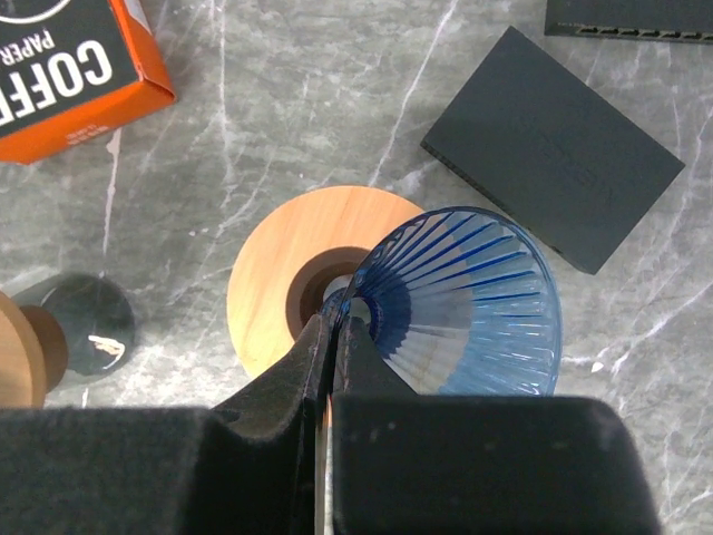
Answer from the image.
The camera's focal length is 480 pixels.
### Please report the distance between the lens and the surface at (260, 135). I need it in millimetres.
372

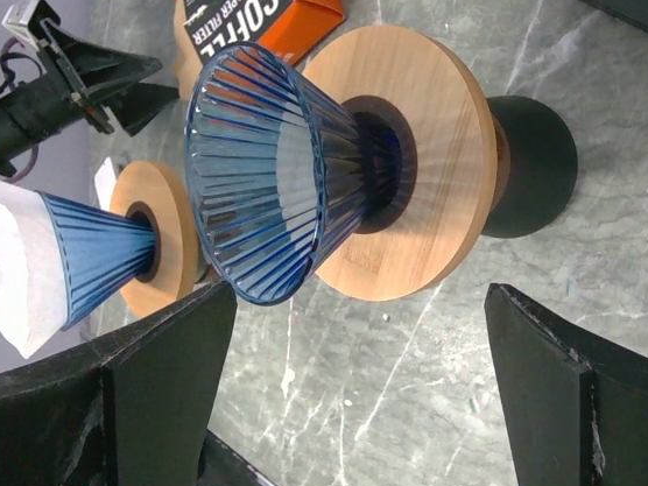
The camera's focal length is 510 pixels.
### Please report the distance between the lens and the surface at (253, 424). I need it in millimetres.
563

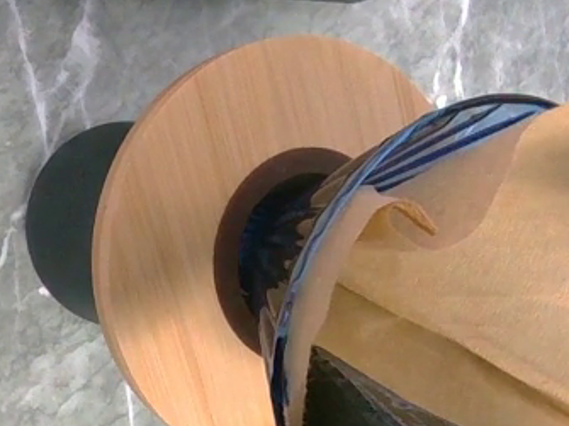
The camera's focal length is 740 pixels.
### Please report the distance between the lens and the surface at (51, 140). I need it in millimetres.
308

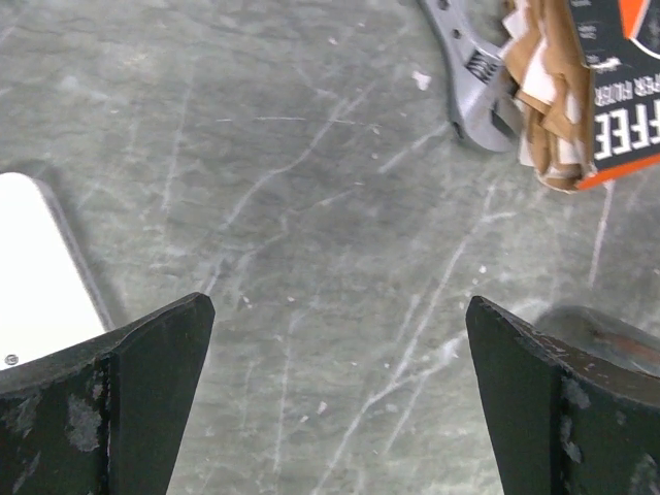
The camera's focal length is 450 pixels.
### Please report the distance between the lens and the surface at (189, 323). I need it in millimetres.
131

